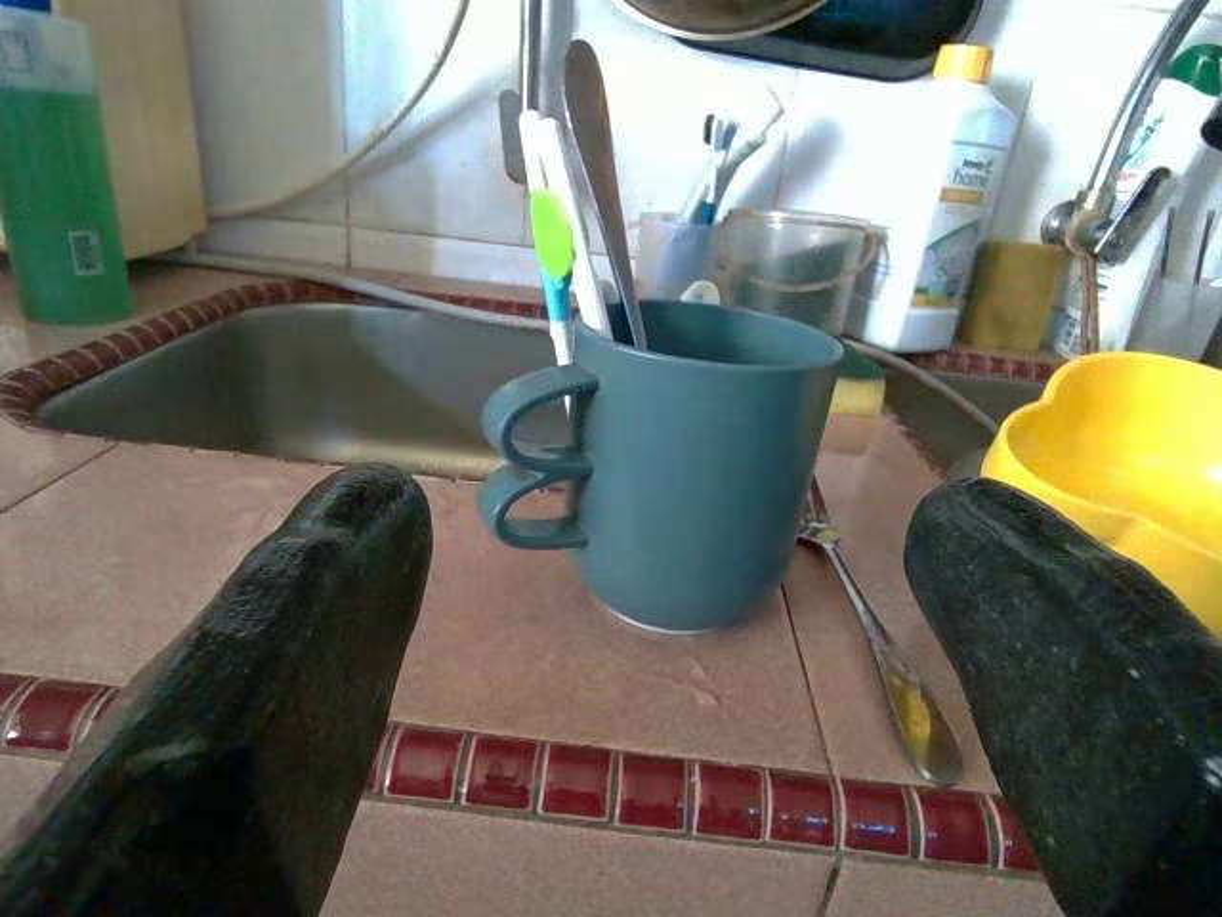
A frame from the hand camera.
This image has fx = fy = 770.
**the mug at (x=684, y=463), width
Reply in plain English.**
Around 10.2 centimetres across.

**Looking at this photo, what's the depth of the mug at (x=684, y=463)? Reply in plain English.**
Depth: 22.1 centimetres.

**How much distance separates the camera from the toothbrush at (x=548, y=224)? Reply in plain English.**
That's 23.4 centimetres.

